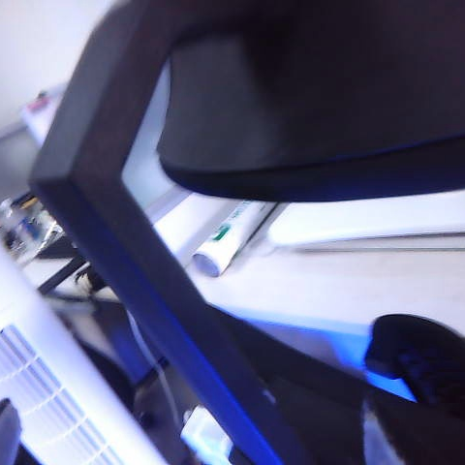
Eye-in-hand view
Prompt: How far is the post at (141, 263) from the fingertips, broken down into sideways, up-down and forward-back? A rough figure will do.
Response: 2 cm left, 1 cm up, 4 cm forward

